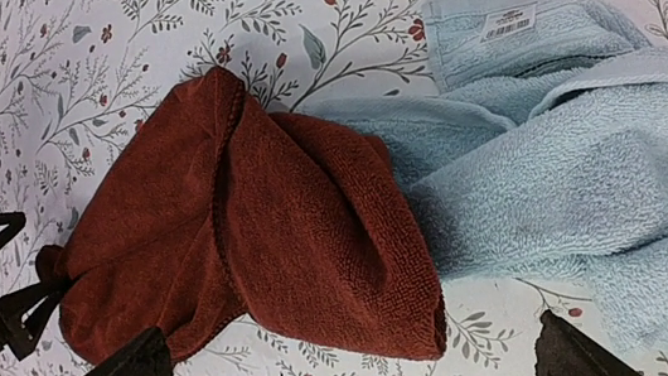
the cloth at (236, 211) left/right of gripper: left
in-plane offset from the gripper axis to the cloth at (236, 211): left by 5.7 cm; down by 3.8 cm
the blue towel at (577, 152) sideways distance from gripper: right by 9.3 cm
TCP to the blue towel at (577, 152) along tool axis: 7.8 cm
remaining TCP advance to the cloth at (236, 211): 11.1 cm
